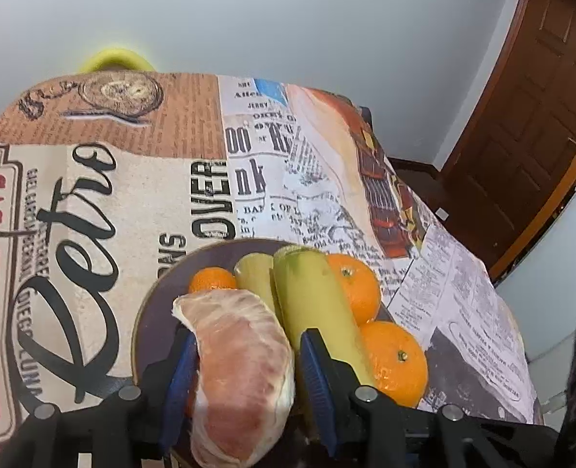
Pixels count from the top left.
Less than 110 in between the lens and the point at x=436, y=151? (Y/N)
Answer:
Y
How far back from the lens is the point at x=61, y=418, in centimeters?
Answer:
Close to 5.1 cm.
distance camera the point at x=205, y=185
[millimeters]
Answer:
Roughly 307 mm.
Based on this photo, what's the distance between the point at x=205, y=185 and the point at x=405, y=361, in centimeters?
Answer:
About 25.3 cm apart.
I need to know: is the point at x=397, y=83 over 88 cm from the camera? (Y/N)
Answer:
Y
